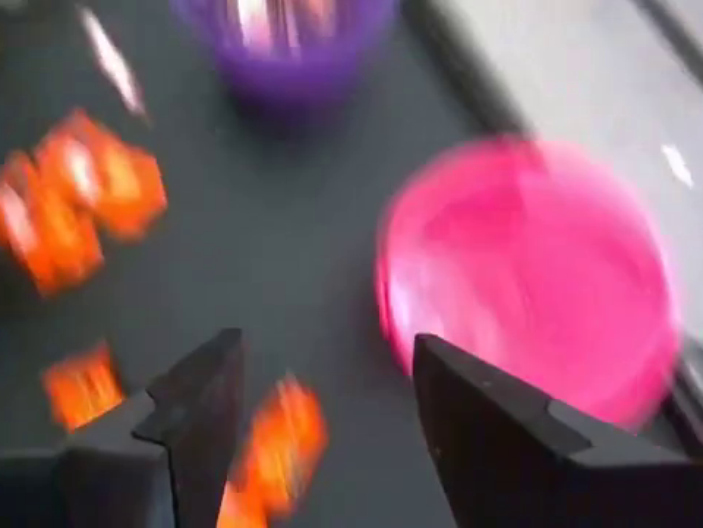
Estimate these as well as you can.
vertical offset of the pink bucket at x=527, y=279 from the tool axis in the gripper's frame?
The gripper's vertical error to the pink bucket at x=527, y=279, expressed in its own frame, is 0.054m down.
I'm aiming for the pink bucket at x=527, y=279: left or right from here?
To center on the pink bucket at x=527, y=279, the arm must translate right.
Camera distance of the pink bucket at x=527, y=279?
The distance between the lens and the pink bucket at x=527, y=279 is 0.290m.
